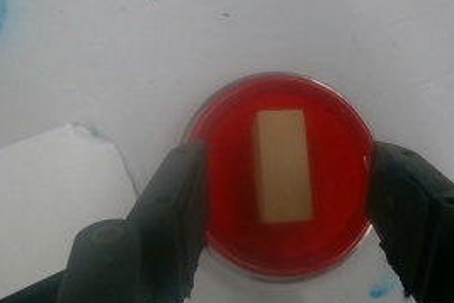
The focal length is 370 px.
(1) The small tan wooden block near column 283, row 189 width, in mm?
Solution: 17 millimetres
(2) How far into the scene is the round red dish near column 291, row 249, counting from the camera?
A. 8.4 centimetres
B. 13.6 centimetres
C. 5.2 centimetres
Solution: B
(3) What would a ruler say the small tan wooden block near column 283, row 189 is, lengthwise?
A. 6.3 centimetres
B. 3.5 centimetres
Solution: B
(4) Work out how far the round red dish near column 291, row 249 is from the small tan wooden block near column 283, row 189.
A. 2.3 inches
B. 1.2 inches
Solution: B
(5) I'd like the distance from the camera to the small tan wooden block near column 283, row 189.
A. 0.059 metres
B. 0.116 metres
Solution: B
